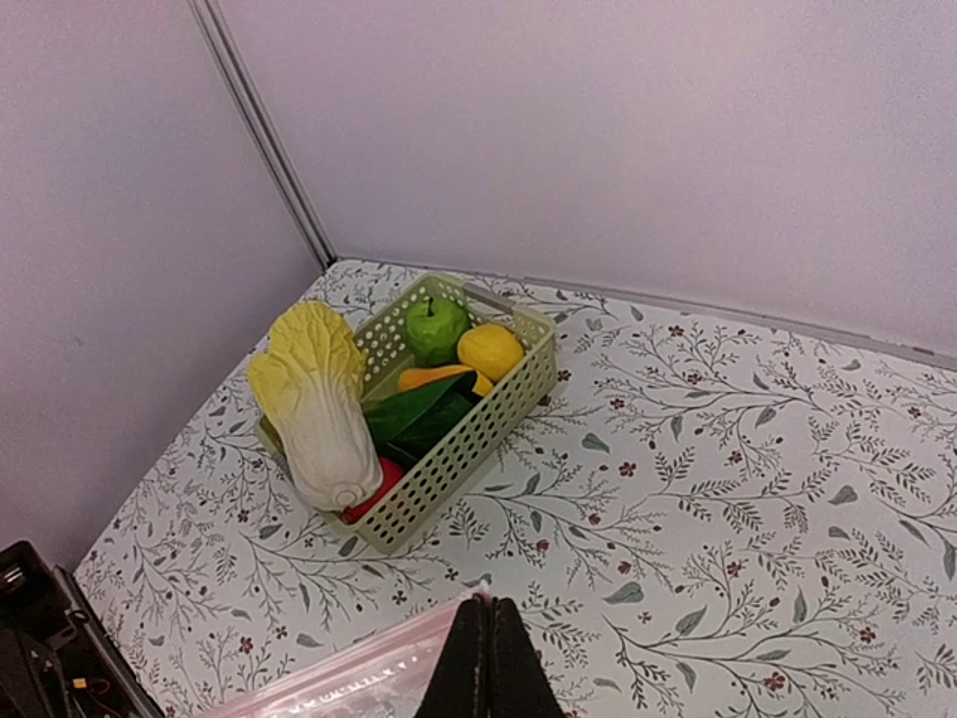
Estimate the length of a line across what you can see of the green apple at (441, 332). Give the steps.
Actual size ≈ 6.9 cm
Endpoints: (405, 332), (464, 332)
Apparent size = 464 - 405 = 59 px
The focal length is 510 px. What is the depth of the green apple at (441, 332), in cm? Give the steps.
Depth = focal length × actual size / apparent size = 510 × 6.9 / 59 = 59.6 cm
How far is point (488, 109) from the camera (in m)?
0.554
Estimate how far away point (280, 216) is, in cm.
84.2
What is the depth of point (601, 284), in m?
0.666
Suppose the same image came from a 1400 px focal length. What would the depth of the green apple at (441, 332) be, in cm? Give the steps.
Depth = focal length × actual size / apparent size = 1400 × 6.9 / 59 = 163.7 cm
